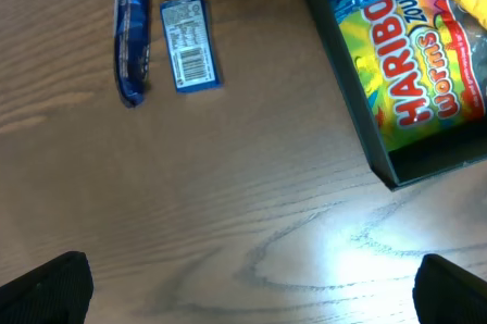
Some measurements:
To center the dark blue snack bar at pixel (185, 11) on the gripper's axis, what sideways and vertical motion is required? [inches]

The gripper should go 2.1 inches to the left and 1.7 inches up.

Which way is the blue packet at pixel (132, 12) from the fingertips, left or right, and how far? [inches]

Probably 3.9 inches to the left.

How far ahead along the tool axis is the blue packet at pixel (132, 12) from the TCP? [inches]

9.8 inches forward.

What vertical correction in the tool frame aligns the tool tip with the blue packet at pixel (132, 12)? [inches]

The gripper's vertical error to the blue packet at pixel (132, 12), expressed in its own frame, is 1.7 inches up.

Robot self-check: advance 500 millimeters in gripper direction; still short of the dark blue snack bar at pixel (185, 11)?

No

